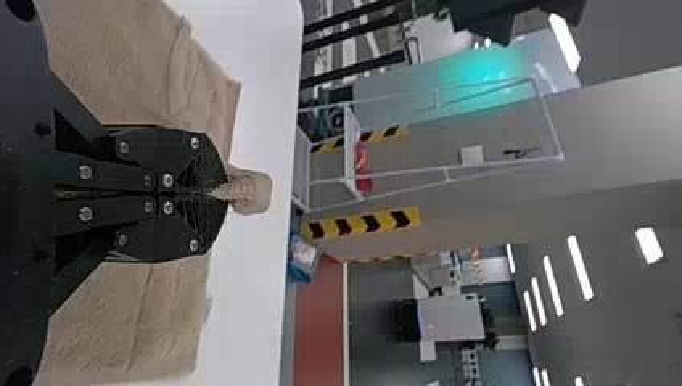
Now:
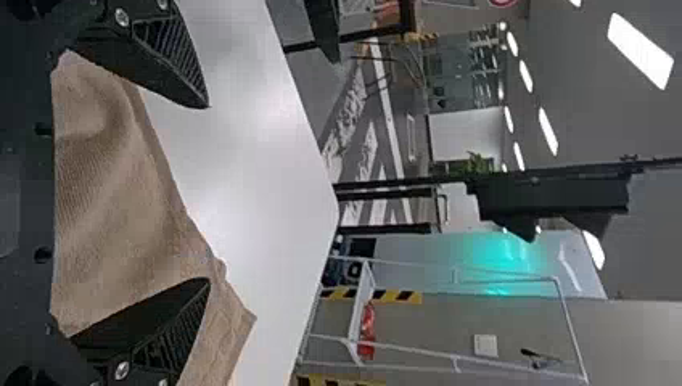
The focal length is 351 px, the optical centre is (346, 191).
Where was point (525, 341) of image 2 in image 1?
[507, 143]
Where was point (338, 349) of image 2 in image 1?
[339, 191]
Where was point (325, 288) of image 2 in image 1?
[315, 143]
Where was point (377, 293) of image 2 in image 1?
[364, 135]
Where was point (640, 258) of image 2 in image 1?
[615, 49]
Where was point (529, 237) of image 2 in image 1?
[506, 41]
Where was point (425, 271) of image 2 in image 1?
[406, 103]
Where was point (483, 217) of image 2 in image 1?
[457, 29]
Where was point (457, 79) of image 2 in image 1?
out of view
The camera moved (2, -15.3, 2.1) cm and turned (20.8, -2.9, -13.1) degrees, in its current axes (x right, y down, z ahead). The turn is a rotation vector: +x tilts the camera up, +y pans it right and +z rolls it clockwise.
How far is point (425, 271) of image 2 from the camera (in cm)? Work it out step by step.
Match in image 1: (406, 103)
Lens distortion: small
Corrected for the turn = (406, 103) rotated by (-20.8, 2.9, 13.1) degrees = (427, 249)
Shift in y = 249 - 271 = -22 px
Pixels from centre = 249 - 191 = 58 px
Depth = (focal length * move down - pixels from centre * move ahead) / shift = (351 * (-15.3) - 58 * 2.1) / (-22) = (-5370.3 - 121.8) / (-22) = -5492.1 / (-22) = 249.6 cm
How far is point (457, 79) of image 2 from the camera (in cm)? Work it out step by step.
Match in image 1: out of view, so can't triangulate
Estimated depth: about 618.3 cm
